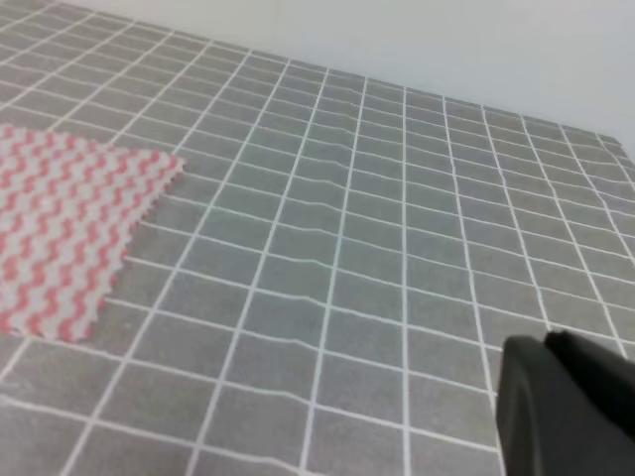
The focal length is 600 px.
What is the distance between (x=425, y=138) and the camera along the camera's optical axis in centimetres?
59.5

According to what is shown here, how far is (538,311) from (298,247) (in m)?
0.164

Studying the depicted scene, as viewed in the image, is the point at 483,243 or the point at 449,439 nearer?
the point at 449,439

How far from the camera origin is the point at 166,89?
564mm

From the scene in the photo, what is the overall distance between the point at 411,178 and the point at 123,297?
27.9 cm

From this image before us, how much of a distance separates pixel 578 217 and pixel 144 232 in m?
0.364

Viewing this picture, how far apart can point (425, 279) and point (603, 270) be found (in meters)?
0.154

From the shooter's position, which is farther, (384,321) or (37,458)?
(384,321)

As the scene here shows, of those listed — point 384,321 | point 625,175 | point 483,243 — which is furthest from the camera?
point 625,175

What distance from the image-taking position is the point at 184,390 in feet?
0.961

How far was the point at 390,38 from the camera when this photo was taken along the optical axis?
696 mm

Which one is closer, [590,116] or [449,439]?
[449,439]

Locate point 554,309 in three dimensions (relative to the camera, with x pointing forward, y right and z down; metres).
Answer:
(0.405, 0.165, 0.036)

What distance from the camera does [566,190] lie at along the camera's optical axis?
1.840 ft

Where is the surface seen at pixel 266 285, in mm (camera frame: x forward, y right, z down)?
(367, -25, 18)

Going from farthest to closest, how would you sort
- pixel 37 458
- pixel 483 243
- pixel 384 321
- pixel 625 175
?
pixel 625 175
pixel 483 243
pixel 384 321
pixel 37 458

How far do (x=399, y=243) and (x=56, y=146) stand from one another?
0.260m

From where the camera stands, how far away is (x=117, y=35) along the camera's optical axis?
648mm

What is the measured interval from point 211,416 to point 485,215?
11.90 inches

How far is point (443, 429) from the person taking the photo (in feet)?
0.998

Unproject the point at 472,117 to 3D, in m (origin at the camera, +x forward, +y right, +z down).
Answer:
(0.666, 0.182, -0.152)

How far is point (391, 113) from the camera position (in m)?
0.630

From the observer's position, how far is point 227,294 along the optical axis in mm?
354
